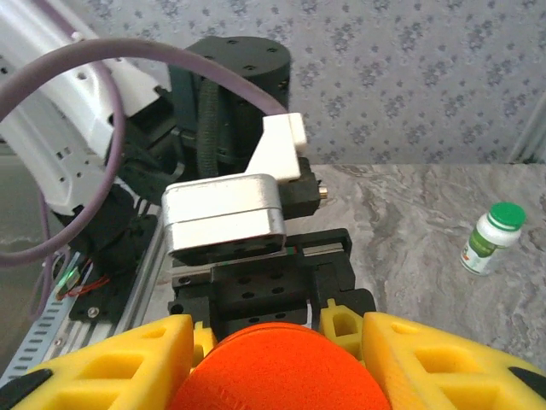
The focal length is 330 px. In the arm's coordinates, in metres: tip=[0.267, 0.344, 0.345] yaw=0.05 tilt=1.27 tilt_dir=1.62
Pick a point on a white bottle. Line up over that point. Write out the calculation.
White bottle: at (487, 237)
Going straight down, the gripper lands: below the image
Gap right in the image: about 0.282 m
Gap up in the image: about 0.245 m
Image right, in the arm's axes = (cos(yaw), sin(yaw)) = (cos(0.05), sin(0.05)) = (0.999, 0.050)
Image up, in the arm's axes = (-sin(yaw), cos(yaw)) = (-0.050, 0.999)
Move = gap right * image right + gap up * image up = 0.282 * (0.999, 0.050) + 0.245 * (-0.050, 0.999) = (0.269, 0.259) m
Goal = tip + move = (0.267, 0.344) + (0.269, 0.259) = (0.536, 0.603) m
Length of the move = sqrt(0.269^2 + 0.259^2) = 0.373 m
Lined up already (within 0.02 m)? 0.373 >= 0.02, so no
